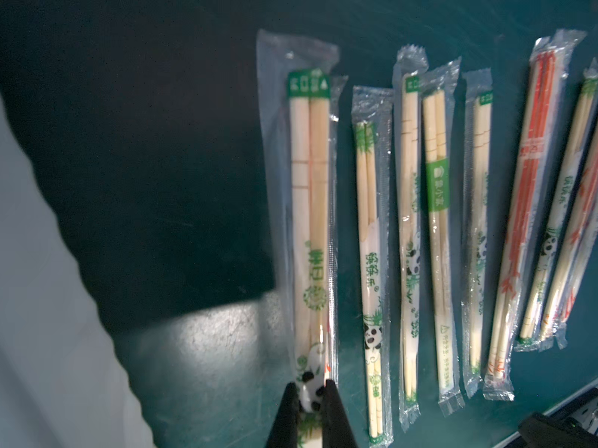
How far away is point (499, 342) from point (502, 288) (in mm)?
52

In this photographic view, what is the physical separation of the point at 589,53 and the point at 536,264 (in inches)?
5.56

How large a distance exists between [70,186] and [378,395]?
20.0cm

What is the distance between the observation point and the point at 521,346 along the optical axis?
224 mm

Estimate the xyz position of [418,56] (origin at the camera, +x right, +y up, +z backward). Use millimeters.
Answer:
(56, 73, -118)

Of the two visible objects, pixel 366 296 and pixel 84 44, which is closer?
pixel 84 44

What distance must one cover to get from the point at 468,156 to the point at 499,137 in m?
0.028

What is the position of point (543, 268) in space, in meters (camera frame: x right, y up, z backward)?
(0.204, -0.035, -0.197)

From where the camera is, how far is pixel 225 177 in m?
0.104

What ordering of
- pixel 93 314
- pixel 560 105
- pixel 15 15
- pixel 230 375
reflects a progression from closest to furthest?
1. pixel 15 15
2. pixel 93 314
3. pixel 230 375
4. pixel 560 105

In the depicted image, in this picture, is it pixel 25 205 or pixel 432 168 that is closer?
pixel 25 205

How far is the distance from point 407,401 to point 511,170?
0.564ft

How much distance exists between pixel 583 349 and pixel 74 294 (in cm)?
47.5

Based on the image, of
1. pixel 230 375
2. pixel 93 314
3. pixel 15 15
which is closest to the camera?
pixel 15 15

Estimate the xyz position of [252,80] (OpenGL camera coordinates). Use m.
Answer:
(-0.018, 0.051, -0.099)

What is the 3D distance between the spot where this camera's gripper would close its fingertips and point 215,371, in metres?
0.057

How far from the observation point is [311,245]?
0.252 ft

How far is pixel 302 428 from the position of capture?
0.079 meters

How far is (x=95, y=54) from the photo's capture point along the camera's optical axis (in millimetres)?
83

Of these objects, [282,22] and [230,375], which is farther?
[230,375]

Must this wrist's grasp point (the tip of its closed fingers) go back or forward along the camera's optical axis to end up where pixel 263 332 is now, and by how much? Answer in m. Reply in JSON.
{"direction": "forward", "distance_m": 0.035}

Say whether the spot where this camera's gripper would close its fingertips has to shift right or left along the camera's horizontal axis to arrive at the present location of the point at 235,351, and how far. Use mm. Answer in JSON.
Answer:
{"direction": "left", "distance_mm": 36}

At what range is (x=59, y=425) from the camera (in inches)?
4.17

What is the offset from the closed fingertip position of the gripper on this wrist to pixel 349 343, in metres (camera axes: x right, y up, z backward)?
(0.027, -0.015, -0.057)

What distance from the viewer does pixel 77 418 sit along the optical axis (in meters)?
0.108

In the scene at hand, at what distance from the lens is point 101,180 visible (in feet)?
0.299

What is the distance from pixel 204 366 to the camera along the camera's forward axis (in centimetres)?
12.1
